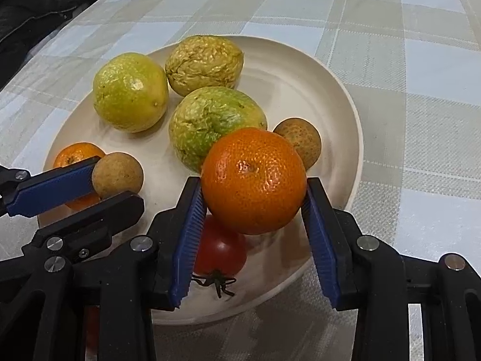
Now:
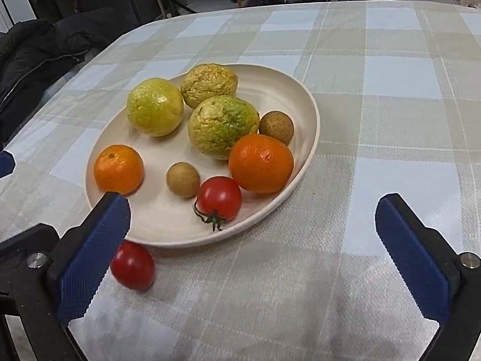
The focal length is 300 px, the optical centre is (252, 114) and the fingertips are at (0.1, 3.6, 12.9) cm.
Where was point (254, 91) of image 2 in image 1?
[264, 74]
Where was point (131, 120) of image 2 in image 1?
[98, 111]
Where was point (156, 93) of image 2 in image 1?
[129, 78]
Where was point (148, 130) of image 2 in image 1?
[119, 126]
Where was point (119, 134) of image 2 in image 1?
[85, 126]
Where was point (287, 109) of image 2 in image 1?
[309, 107]
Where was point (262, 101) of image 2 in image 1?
[274, 90]
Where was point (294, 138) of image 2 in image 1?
[321, 158]
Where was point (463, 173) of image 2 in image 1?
out of view
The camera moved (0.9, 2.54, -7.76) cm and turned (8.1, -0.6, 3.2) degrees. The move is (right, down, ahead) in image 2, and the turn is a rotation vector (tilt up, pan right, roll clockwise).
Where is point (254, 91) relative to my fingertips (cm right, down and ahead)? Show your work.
Match in image 1: (264, 74)
Lens distortion: small
With the camera's turn undone = (264, 74) rotated by (-8.1, 0.6, -3.2) degrees = (266, 116)
Disparity in y = 116 - 91 = 25 px
Pixels from centre = 116 - 114 = 2 px
Depth = (focal length · move down - pixels from centre · move ahead) / disparity = (300 · 2.54 - 2 · (-7.76)) / 25 = (762 - (-15.52)) / 25 = 777.52 / 25 = 31.1 cm
Right of the camera = (x - centre x) · depth / focal length = (254 - 252) · 31.1 / 300 = 0.2 cm
Down from the camera = (y - centre y) · depth / focal length = (91 - 114) · 31.1 / 300 = -2.4 cm
From the fingertips = (right, down, depth) - fingertips = (0.2, -2.4, 31.1) - (0.1, 3.6, 12.9) = (0.1, -6.0, 18.2) cm
Would the fingertips close on that exact spot? no
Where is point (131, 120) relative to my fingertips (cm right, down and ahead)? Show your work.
Match in image 1: (98, 111)
Lens distortion: significant, but it mostly cancels in the depth
With the camera's turn undone = (98, 111) rotated by (-8.1, 0.6, -3.2) degrees = (102, 162)
Disparity in y = 162 - 120 = 42 px
Pixels from centre = 162 - 114 = 48 px
Depth = (focal length · move down - pixels from centre · move ahead) / disparity = (300 · 2.54 - 48 · (-7.76)) / 42 = (762 - (-372.48)) / 42 = 1134.48 / 42 = 27.0 cm
Right of the camera ≈ -11.5 cm
Down from the camera ≈ 0.5 cm
From the fingertips = (right, down, depth) - fingertips = (-11.5, 0.5, 27.0) - (0.1, 3.6, 12.9) = (-11.6, -3.1, 14.1) cm
Would the fingertips close on that exact spot? no
